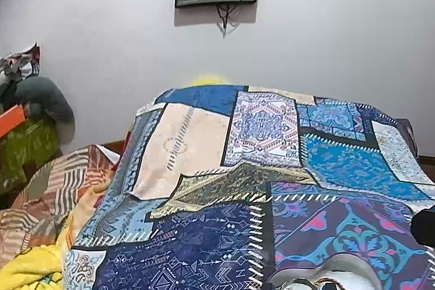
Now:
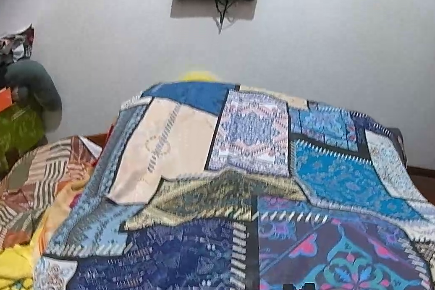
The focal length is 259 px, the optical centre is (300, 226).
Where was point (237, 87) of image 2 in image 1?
[245, 89]
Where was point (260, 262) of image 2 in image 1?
[275, 236]
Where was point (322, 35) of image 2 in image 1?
[324, 32]
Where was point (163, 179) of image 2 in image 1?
[182, 176]
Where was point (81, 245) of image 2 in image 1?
[109, 235]
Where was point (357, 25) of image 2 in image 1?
[358, 20]
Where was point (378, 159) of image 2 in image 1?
[385, 147]
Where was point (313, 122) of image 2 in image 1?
[321, 116]
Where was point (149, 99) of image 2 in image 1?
[163, 104]
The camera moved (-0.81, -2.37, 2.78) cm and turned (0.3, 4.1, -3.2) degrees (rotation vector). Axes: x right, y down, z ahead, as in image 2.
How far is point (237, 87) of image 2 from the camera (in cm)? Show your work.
Same point in image 1: (245, 89)
Lens distortion: too large to triangulate
Depth by eye ≈ 63.4 cm
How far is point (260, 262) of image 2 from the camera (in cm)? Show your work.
Same point in image 1: (275, 236)
Lens distortion: small
With the camera's turn undone = (275, 236) rotated by (-0.3, -4.1, 3.2) degrees = (256, 236)
Parallax in y = 236 - 262 = -26 px
Pixels from centre = 236 - 226 = 10 px
Depth = (focal length × move down - pixels from centre × move ahead) / parallax = (259 × (-2.37) - 10 × 2.78) / (-26) = (-613.83 - 27.8) / (-26) = -641.63 / (-26) = 24.7 cm
